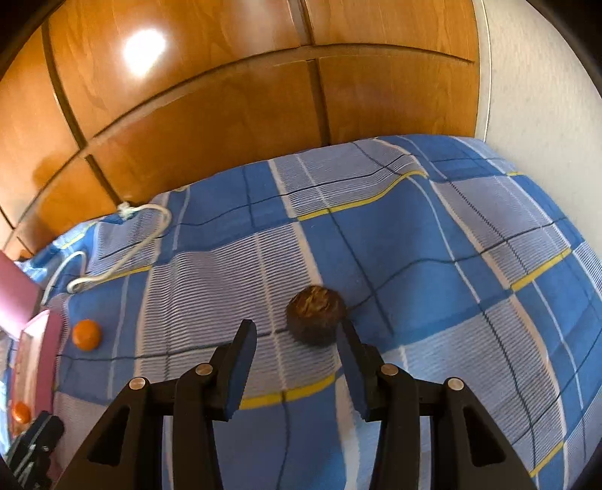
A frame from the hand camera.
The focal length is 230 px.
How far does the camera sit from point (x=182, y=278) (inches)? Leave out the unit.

8.2

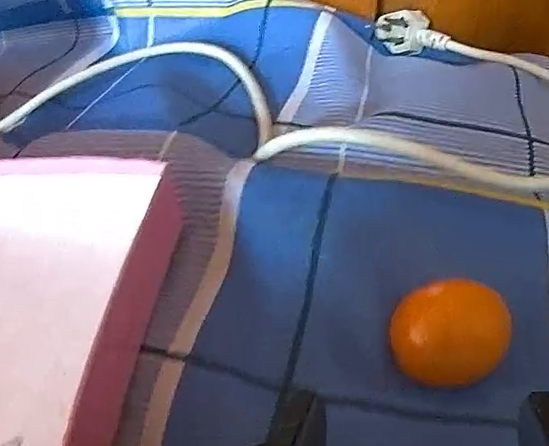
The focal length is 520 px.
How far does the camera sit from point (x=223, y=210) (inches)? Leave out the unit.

8.1

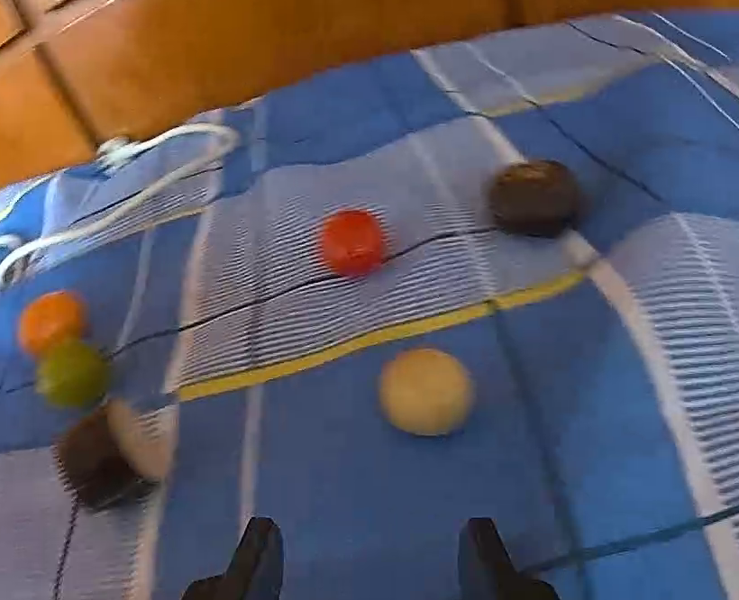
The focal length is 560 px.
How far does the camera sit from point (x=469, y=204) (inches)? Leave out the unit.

9.9

